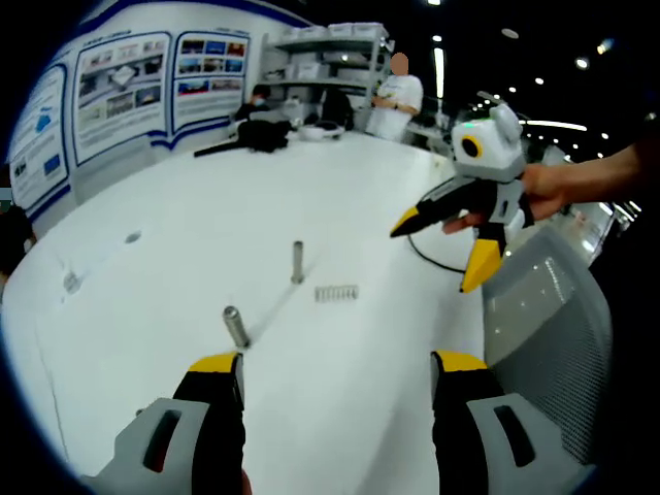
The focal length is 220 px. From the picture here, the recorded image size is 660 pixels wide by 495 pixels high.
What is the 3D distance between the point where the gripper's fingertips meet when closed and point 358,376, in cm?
9.6

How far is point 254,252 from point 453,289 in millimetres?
306

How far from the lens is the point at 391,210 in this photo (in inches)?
18.58

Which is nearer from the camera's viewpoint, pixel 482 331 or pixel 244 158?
pixel 482 331

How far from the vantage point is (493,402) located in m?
0.050

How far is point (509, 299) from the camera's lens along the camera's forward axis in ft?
0.823

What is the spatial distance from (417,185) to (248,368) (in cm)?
68.1

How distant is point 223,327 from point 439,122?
614.1cm

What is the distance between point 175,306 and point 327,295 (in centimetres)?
19.4

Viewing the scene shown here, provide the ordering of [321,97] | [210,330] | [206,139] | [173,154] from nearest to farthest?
[210,330]
[173,154]
[206,139]
[321,97]

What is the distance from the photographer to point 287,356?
0.195 meters

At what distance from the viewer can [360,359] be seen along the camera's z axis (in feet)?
0.662

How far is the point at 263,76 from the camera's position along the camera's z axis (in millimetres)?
1986

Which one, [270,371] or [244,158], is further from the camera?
[244,158]

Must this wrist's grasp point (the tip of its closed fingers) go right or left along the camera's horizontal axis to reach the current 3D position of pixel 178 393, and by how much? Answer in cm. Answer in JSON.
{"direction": "left", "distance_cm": 6.3}

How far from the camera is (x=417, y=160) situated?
39.78 inches

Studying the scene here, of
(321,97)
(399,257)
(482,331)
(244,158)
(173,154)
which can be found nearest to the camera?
(482,331)

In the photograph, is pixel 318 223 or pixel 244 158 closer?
pixel 318 223

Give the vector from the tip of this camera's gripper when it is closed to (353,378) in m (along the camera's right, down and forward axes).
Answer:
(0.015, 0.063, 0.068)

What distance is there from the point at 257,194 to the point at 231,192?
2.66 inches

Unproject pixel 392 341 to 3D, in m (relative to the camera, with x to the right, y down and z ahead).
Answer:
(0.065, 0.099, 0.220)

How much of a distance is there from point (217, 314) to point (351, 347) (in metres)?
0.154

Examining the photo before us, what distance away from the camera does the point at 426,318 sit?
24.9cm

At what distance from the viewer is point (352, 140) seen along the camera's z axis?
1.176m

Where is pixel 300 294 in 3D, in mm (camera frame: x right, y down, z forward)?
(-40, 51, 260)

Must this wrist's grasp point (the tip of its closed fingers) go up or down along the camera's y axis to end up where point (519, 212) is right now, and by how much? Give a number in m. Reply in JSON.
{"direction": "up", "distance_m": 0.094}

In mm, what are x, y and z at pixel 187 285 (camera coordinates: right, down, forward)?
(-194, 44, 241)
